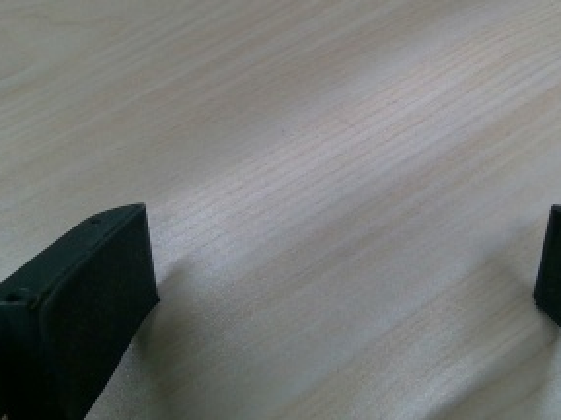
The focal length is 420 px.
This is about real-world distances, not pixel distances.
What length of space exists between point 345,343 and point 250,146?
59 millimetres

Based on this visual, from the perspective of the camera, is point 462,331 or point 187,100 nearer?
point 462,331

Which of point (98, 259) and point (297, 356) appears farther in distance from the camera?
point (297, 356)

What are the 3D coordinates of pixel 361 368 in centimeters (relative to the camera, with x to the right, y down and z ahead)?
(1.8, 3.6, 9.4)

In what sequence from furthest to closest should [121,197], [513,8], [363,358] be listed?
[513,8]
[121,197]
[363,358]

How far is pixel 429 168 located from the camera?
0.12 meters

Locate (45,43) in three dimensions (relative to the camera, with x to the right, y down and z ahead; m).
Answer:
(-0.077, -0.055, 0.143)

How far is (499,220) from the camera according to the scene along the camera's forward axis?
10.7cm

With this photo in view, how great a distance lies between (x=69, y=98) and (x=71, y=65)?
0.045 feet

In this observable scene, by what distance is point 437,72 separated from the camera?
0.422 ft

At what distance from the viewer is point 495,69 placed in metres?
0.13

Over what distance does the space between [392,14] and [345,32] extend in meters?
0.02

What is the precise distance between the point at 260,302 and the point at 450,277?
0.05 meters

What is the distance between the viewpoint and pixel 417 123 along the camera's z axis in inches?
4.76

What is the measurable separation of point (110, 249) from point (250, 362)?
41 millimetres

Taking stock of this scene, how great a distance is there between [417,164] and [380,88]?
0.03 metres

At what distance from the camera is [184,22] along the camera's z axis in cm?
14.4

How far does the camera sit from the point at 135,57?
13.8 cm

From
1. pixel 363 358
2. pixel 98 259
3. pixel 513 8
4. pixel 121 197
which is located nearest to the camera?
pixel 98 259

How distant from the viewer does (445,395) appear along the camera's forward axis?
0.298 ft

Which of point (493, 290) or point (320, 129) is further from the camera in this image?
point (320, 129)

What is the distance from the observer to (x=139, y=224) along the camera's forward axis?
0.09 meters

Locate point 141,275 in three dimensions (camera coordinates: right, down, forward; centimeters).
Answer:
(-2.8, 1.3, 8.7)
